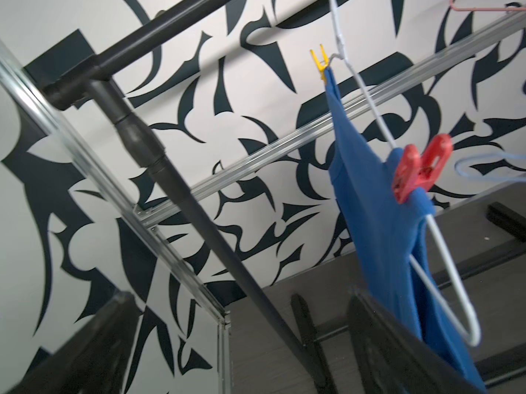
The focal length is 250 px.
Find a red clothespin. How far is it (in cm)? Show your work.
Pixel: (419, 171)
Edges: (402, 157), (438, 176)
Size in pixels = √((438 - 402)² + (176 - 157)²) = 41 px
Actual size ≈ 2.4 cm
Distance from the camera = focal length × actual size / size in pixels = 250 × 2.4 / 41 = 14.6 cm
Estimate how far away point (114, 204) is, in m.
0.594
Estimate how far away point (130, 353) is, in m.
0.091
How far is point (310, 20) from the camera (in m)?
0.489
